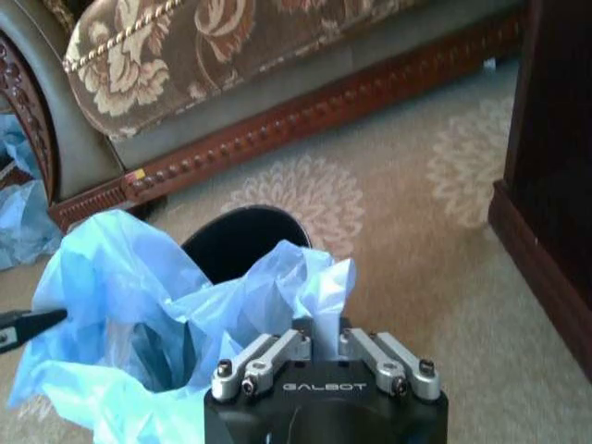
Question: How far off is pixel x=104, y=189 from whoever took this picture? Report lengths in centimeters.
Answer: Approximately 87 cm.

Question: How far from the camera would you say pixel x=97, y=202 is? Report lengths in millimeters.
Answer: Approximately 881 mm.

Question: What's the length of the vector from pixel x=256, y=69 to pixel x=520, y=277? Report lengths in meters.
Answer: Approximately 0.60 m.

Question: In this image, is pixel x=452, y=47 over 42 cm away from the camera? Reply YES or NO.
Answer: YES.

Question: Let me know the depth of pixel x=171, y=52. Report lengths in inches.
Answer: Approximately 25 in.

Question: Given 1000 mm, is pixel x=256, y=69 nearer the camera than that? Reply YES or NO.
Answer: YES.

